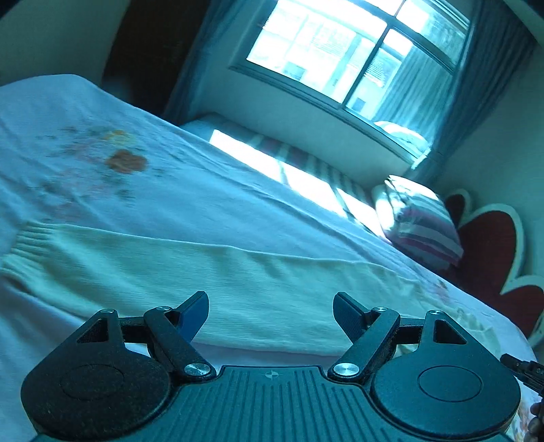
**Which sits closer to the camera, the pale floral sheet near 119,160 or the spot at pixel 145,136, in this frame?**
The pale floral sheet near 119,160

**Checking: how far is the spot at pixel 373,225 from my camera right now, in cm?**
134 centimetres

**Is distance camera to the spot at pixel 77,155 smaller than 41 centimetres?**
Yes

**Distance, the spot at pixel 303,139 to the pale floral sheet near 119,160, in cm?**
168 centimetres

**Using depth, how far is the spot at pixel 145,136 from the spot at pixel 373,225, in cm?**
126 centimetres

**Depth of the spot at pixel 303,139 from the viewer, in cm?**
177 centimetres

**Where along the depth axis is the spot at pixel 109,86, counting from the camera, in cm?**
160 centimetres

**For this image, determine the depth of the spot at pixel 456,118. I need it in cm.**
137 centimetres

